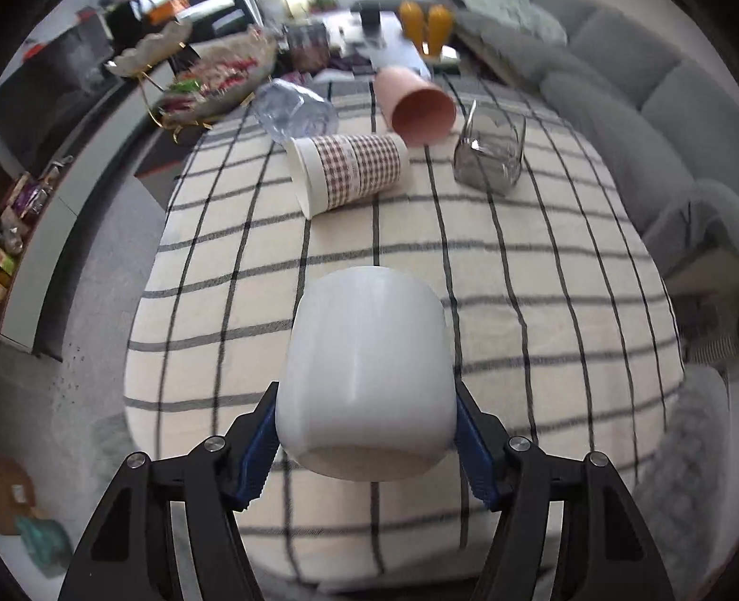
1. If you stretched a string from the spot at [387, 186] straight to the spot at [201, 322], how long would it be?
about 19.4 cm
2. Which is closer to where the photo was taken from, the spot at [387, 186] or the spot at [542, 150]?
the spot at [387, 186]
3. Pick the nearer of the spot at [137, 195] and the spot at [184, 529].
the spot at [184, 529]
